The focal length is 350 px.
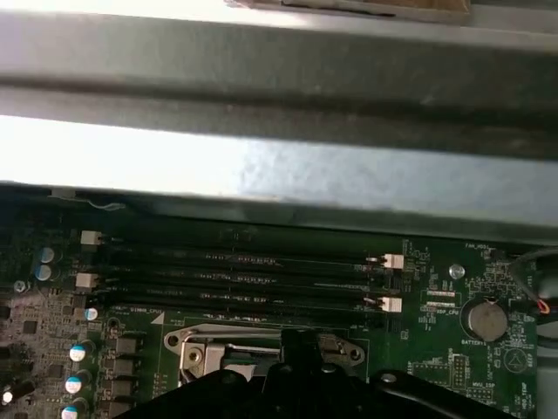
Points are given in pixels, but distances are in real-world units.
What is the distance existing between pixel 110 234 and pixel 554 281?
0.823 ft

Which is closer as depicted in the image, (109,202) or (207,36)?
(207,36)

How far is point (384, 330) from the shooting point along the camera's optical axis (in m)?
0.18

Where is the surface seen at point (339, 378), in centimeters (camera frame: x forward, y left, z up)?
(10.7, -2.0, -5.1)

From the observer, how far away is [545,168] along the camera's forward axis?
36mm

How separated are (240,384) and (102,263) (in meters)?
0.10

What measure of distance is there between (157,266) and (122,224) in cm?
2.9

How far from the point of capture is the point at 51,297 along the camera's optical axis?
17.9cm

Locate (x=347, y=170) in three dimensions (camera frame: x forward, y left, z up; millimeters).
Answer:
(36, -7, 4)

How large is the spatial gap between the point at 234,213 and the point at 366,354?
0.10 meters

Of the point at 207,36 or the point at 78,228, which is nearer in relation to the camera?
the point at 207,36

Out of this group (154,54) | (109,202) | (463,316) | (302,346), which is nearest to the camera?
(154,54)

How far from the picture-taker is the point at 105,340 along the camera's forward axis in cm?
17.7

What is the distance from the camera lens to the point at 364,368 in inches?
6.98

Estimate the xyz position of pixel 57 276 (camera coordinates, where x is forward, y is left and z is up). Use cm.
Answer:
(17.9, 11.5, -3.3)

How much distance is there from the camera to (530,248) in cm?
18.0

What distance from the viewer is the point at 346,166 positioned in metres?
0.04

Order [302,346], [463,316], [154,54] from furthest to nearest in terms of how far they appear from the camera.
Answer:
[463,316] > [302,346] > [154,54]

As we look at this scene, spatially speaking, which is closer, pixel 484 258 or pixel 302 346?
pixel 302 346

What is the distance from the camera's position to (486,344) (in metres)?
0.18

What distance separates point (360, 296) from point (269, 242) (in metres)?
0.05

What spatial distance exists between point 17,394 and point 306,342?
0.482 ft

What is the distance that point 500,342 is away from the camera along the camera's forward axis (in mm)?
180
